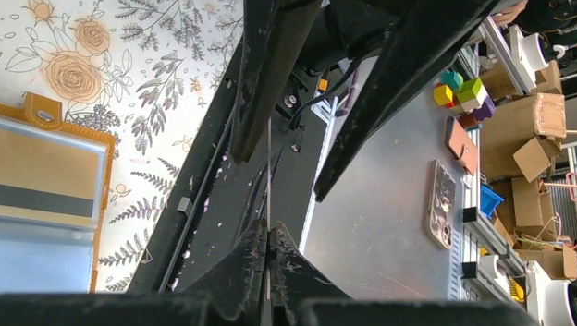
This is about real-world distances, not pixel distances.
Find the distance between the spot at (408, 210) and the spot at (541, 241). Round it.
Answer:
3.3 meters
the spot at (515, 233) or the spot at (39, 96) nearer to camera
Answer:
The spot at (39, 96)
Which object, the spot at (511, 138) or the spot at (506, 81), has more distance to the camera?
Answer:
The spot at (511, 138)
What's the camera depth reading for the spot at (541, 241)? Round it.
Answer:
3.2 meters
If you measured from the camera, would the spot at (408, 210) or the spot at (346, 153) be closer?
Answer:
The spot at (346, 153)
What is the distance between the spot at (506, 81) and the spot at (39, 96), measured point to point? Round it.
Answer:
1.5 meters
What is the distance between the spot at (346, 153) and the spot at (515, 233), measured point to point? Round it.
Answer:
3.8 meters
